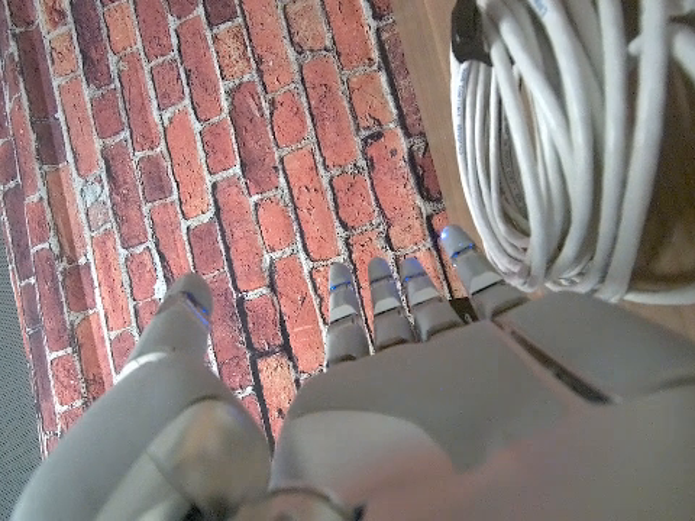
the spot at (481, 71) depth value - 20 cm.
the spot at (556, 183) depth from viewpoint - 12 cm.
the spot at (120, 31) camera depth - 60 cm.
the spot at (511, 99) vs the spot at (181, 20) nearer camera - The spot at (511, 99).
greater camera distance (the spot at (594, 197), the spot at (155, 83)) - The spot at (155, 83).
